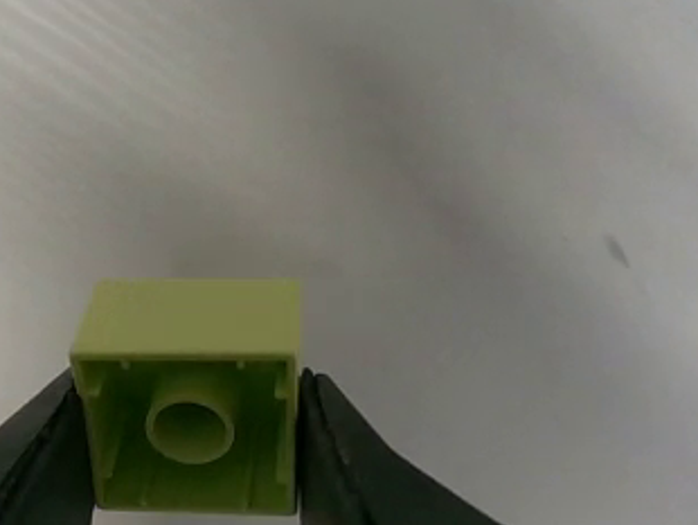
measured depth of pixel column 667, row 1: 148 millimetres
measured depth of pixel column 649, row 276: 172 millimetres
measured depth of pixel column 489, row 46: 151 millimetres
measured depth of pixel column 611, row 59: 152 millimetres
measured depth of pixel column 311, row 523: 123 millimetres
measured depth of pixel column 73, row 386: 126 millimetres
